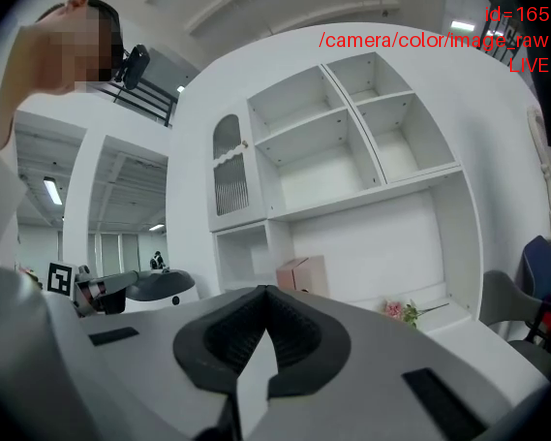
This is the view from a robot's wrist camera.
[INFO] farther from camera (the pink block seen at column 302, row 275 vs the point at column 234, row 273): The point at column 234, row 273
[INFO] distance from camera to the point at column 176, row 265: 118.6 cm
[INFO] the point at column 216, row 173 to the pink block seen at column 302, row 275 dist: 56.5 cm
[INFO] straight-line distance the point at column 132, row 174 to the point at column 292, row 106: 270.9 cm
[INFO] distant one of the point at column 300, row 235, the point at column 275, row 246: The point at column 300, row 235
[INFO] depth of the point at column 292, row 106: 70.6 cm
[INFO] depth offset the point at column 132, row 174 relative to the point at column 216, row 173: 110.5 cm
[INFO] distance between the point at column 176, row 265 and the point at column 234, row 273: 90.0 cm
